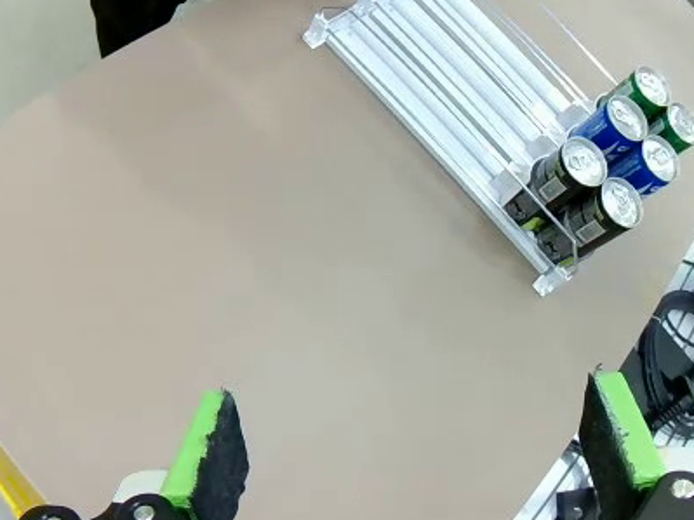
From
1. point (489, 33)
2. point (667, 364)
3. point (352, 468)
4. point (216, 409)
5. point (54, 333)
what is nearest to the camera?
point (216, 409)

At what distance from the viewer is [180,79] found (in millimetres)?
590

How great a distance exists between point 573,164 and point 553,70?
0.270 metres

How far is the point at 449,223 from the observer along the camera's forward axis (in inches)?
24.96

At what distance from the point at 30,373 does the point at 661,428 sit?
790mm

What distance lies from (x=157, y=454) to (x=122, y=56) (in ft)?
1.241

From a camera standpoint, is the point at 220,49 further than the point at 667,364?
No

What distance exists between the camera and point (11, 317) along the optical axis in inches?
18.65

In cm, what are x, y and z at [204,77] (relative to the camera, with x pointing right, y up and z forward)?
(-14.3, 18.0, 59.9)

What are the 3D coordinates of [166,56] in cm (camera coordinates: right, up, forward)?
(-18.3, 20.2, 59.4)

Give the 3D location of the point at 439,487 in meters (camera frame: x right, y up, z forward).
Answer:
(0.082, -0.207, 0.542)

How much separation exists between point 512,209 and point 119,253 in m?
0.392

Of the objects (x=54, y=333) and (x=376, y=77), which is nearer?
(x=54, y=333)

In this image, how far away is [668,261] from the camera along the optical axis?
721 mm

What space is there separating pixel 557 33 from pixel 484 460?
56.8 centimetres

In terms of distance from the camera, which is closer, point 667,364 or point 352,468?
point 352,468

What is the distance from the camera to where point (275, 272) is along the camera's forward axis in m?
0.560

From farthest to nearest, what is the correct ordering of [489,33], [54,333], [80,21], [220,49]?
[80,21]
[489,33]
[220,49]
[54,333]

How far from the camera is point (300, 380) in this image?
53.6 cm

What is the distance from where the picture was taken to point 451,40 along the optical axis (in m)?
0.709

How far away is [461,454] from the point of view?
1.835 ft

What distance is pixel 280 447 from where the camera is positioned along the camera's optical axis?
512mm

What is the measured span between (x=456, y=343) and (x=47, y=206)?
39.7 cm
